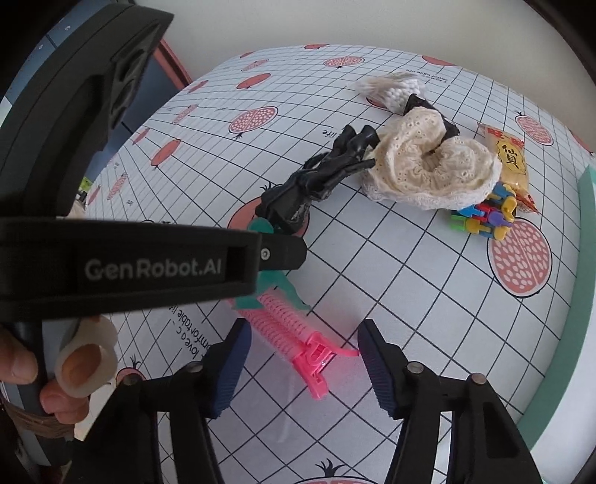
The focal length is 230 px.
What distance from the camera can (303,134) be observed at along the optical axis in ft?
0.687

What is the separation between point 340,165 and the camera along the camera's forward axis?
138 mm

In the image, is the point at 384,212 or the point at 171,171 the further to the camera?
the point at 171,171

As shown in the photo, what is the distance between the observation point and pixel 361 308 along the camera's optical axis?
0.430 ft

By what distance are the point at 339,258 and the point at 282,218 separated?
0.045 metres

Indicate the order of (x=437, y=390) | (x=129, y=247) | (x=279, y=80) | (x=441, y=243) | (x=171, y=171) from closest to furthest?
(x=129, y=247) < (x=437, y=390) < (x=441, y=243) < (x=171, y=171) < (x=279, y=80)

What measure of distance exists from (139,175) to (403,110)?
41.4 centimetres

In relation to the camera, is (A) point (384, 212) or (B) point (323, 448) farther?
(A) point (384, 212)

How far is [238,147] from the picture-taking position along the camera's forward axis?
234 mm

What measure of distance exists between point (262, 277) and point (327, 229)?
0.060 metres

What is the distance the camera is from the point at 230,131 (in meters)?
0.257

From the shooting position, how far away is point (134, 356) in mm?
166

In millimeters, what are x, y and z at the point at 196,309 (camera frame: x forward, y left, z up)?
(164, 83, -36)

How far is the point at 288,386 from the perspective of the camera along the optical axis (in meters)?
0.125

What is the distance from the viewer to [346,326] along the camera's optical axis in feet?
0.425

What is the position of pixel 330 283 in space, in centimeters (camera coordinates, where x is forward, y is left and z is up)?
(14.3, -1.8, -1.3)

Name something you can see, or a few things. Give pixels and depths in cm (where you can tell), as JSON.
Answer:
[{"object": "green toy", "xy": [277, 282], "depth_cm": 13.0}, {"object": "snack packet", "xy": [512, 159]}, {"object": "pink hair roller", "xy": [282, 324], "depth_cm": 11.5}]

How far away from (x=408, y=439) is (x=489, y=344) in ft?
0.326
